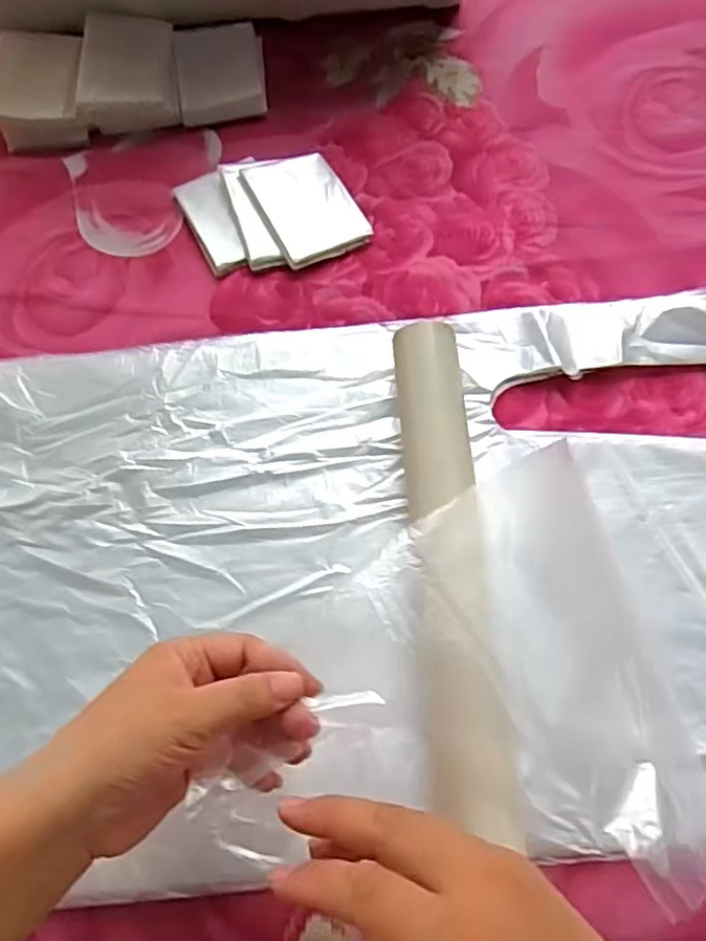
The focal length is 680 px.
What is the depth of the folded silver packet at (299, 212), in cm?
47.1
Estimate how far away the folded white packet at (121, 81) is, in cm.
50.7
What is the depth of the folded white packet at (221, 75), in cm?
52.6
